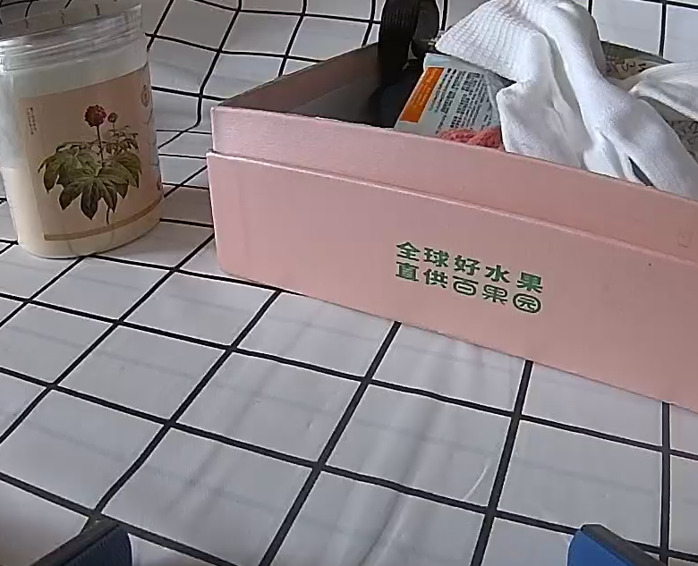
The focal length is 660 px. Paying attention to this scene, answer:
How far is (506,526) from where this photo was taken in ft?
0.513

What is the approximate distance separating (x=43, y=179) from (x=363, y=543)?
0.198 metres

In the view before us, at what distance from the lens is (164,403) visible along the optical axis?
7.71 inches

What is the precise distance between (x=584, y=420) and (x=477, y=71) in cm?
14.4

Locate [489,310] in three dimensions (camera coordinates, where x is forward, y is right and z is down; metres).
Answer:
(0.210, 0.045, 0.008)

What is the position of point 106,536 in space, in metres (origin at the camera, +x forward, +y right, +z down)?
(0.119, -0.048, 0.049)

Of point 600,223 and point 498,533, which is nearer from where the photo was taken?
point 498,533

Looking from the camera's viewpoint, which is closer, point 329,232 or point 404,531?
point 404,531

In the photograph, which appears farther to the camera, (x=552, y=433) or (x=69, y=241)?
(x=69, y=241)

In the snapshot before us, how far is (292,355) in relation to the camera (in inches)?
8.52

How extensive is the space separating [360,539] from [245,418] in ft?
0.180

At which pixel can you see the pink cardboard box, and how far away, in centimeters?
(501, 272), 20.1 centimeters

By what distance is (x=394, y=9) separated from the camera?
31.5 cm

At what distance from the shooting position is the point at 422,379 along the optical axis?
20.6cm

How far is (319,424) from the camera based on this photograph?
18.9cm

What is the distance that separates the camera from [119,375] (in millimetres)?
207

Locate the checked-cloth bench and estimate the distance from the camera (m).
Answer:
[251,415], 0.192 m

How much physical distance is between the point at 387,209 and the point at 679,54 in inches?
10.06

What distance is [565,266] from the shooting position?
0.189 m
